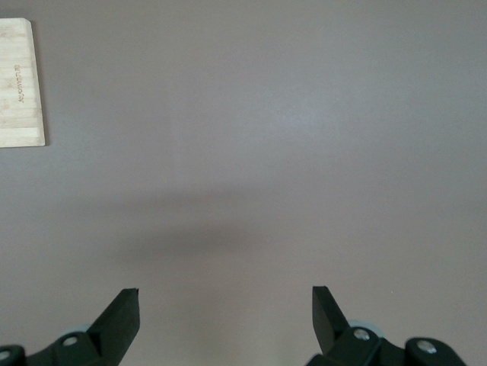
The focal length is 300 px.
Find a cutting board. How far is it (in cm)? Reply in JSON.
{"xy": [20, 110], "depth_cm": 57.0}
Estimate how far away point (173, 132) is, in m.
0.581
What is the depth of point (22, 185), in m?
0.599
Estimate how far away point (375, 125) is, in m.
0.572
